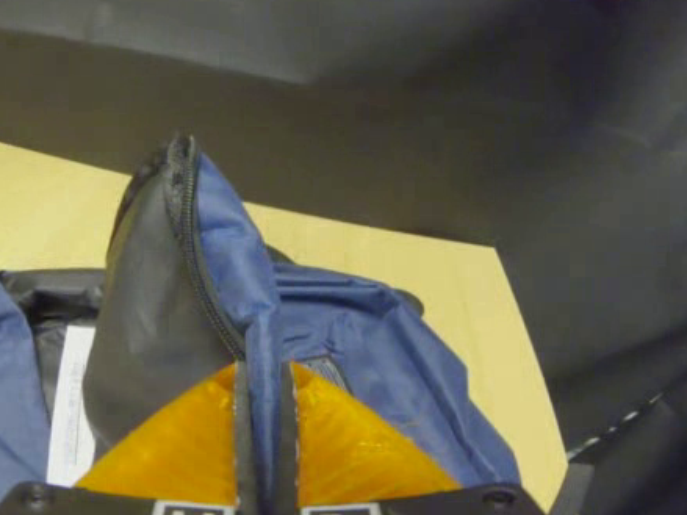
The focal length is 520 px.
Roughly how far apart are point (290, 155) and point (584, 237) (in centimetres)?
36.6

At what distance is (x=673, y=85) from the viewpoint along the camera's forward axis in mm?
434

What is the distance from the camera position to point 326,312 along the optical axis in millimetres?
400

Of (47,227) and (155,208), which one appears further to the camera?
(47,227)

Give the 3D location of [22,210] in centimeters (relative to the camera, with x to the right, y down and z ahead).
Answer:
(-35.2, -5.0, 48.8)

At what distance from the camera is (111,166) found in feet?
1.96

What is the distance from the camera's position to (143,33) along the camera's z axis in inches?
18.57

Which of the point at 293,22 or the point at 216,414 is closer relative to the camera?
the point at 216,414

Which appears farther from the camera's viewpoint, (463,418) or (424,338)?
(424,338)

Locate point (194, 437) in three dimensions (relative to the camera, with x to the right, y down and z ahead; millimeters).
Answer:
(-31, 47, 106)

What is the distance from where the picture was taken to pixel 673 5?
1.236 ft

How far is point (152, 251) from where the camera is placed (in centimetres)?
16.7

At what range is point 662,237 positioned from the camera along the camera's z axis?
53.2 centimetres

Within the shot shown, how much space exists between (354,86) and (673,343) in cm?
57.7

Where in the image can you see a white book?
(74,412)

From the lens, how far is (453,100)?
19.31 inches

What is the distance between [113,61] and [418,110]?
343 mm

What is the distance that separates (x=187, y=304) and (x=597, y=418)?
30.28 inches
